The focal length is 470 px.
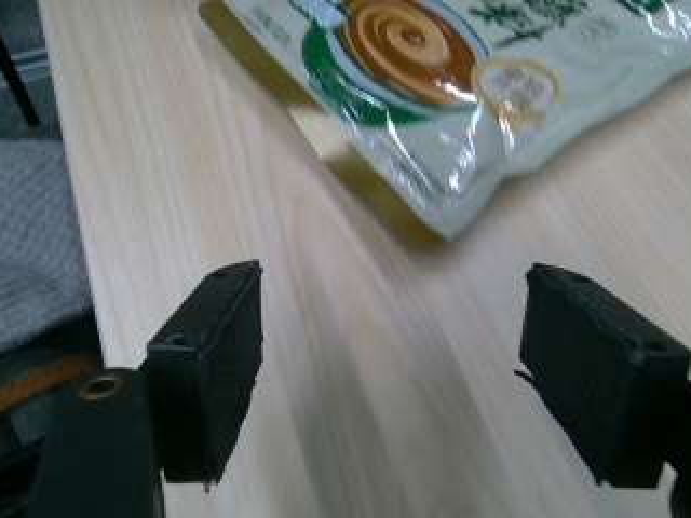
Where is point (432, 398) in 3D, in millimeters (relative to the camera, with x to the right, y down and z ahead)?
(24, 38, 126)

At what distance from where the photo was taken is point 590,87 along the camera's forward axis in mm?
167

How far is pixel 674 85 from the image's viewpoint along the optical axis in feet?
0.556

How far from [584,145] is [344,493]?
0.134 meters

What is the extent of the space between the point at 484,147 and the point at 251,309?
0.095 metres

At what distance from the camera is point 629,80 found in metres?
0.170

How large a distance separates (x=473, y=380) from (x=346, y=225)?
0.059 meters

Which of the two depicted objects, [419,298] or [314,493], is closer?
[314,493]

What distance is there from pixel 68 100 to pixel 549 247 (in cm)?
17.5

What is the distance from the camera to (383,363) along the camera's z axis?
0.130 meters

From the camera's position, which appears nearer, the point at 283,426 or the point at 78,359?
the point at 283,426

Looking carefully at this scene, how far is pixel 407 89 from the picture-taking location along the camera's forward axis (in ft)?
0.496

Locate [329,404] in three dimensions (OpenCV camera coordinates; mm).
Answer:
(-4, 39, 126)

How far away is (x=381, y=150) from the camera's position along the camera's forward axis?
0.145 m

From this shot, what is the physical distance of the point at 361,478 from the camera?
0.389 feet

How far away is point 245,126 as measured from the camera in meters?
0.164

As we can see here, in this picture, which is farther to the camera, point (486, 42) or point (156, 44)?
point (156, 44)
